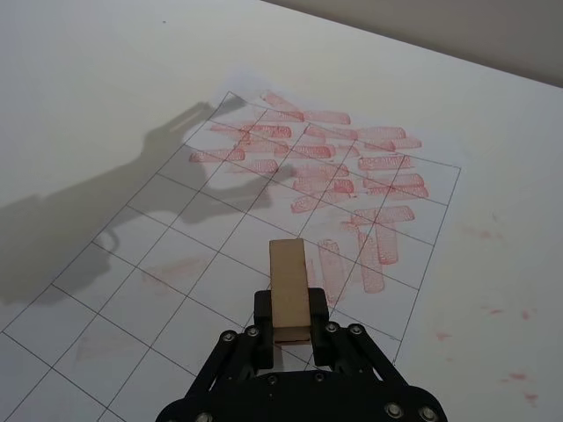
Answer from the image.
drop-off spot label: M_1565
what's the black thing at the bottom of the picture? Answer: it's the robot's gripper.
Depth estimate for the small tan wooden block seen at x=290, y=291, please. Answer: About 16.3 cm
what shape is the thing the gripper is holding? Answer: a rectangular block
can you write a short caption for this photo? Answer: a robot gripper works over a lined sheet covered in smudgy red marks.
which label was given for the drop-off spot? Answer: the drop-off spot's label is M_1565.
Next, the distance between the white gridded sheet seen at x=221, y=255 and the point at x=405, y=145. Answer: About 16.1 cm
